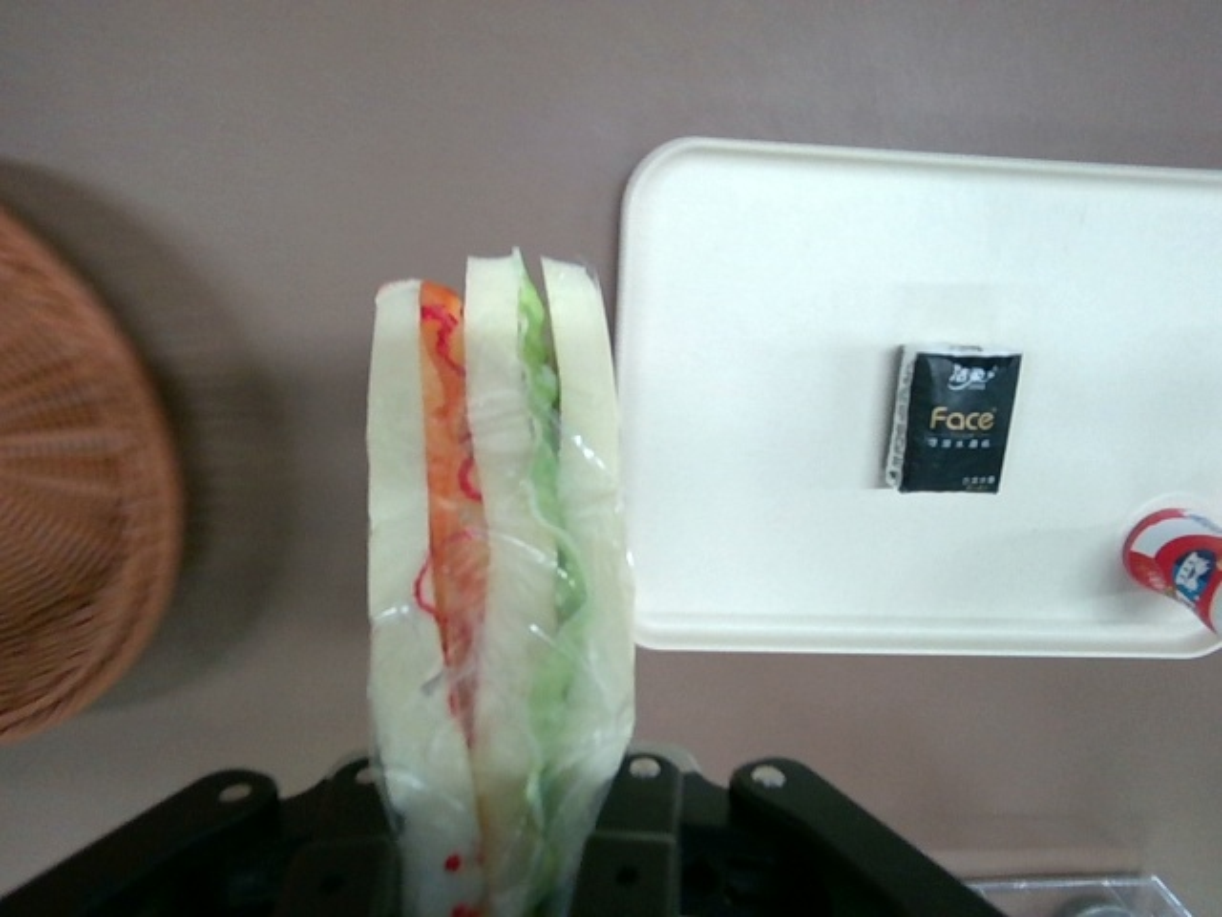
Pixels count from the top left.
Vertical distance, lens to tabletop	38cm.
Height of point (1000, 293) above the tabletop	0cm.
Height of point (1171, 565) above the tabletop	3cm.
